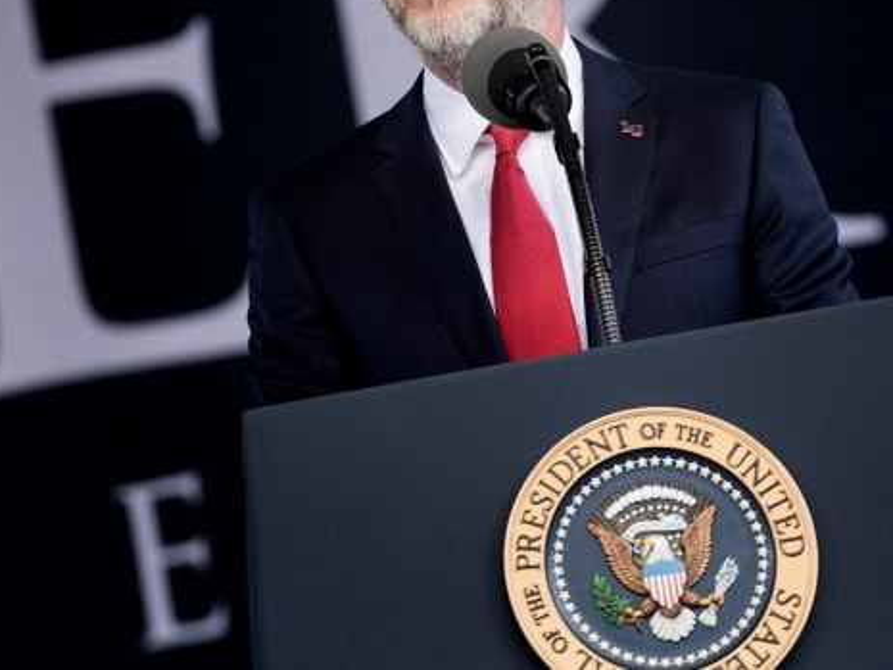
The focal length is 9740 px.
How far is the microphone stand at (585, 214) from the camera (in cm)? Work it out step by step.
Opposite edges: (541, 47), (615, 345)
Actual span across the line of sight ≈ 28.2 cm
Span in pixels = √((615 - 541)² + (345 - 47)²) = 307 px
Distance from the camera = focal length × actual span / span in pixels = 9740 × 28.2 / 307 = 894.7 cm
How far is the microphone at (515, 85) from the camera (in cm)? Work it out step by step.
Opposite edges: (460, 79), (567, 79)
Actual span across the line of sight ≈ 9.9 cm
Span in pixels = 567 - 460 = 107 px
Distance from the camera = focal length × actual span / span in pixels = 9740 × 9.9 / 107 = 901.2 cm
